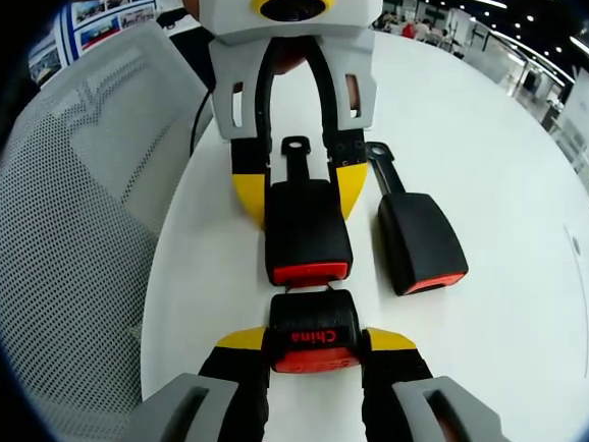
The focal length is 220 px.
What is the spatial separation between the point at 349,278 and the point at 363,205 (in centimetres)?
6.8

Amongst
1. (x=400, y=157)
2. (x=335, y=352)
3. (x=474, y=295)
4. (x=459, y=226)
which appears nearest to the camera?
(x=335, y=352)

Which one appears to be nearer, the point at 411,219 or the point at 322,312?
the point at 322,312

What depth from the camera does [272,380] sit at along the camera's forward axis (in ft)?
0.371

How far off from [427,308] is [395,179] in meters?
0.120

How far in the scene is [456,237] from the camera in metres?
0.129

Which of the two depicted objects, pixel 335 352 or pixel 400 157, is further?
pixel 400 157

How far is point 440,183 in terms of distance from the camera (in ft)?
0.639

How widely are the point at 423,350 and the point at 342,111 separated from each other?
0.571 ft

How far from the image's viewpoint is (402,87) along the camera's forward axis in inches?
13.32

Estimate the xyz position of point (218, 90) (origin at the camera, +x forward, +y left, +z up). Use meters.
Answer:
(0.109, 0.047, 0.079)

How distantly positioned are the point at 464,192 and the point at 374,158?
115 millimetres

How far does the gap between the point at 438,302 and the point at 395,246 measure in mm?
62

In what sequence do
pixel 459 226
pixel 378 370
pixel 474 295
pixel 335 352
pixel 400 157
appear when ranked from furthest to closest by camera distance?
pixel 400 157, pixel 459 226, pixel 474 295, pixel 335 352, pixel 378 370

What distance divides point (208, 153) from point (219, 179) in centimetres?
5.2

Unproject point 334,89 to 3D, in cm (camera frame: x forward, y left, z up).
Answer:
(11.3, -2.3, 8.1)

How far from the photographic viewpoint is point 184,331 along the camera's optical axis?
0.131m

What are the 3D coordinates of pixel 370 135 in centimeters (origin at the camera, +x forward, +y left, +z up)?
(23.7, -9.0, 10.4)

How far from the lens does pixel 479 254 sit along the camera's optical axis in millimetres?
149

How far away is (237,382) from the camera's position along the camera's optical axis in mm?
59

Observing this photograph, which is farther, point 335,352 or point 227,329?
point 227,329

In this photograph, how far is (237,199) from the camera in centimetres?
19.1

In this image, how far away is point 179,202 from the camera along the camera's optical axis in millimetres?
194
